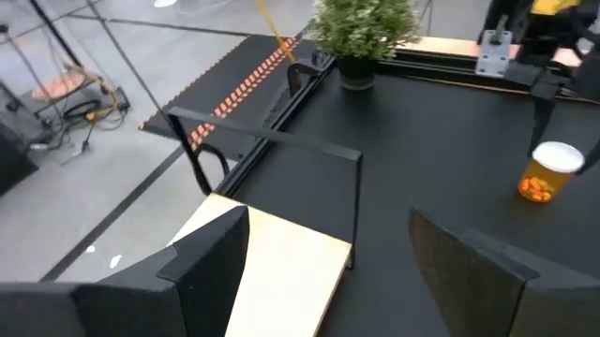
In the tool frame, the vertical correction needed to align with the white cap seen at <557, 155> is 1.9in down.
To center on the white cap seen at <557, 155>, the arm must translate right.
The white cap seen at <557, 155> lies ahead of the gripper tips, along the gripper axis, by 9.5in.
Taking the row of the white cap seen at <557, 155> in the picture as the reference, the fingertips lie below it.
